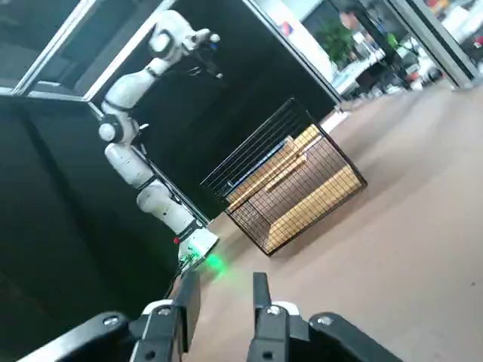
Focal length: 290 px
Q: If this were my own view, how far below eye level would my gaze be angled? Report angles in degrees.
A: 6°
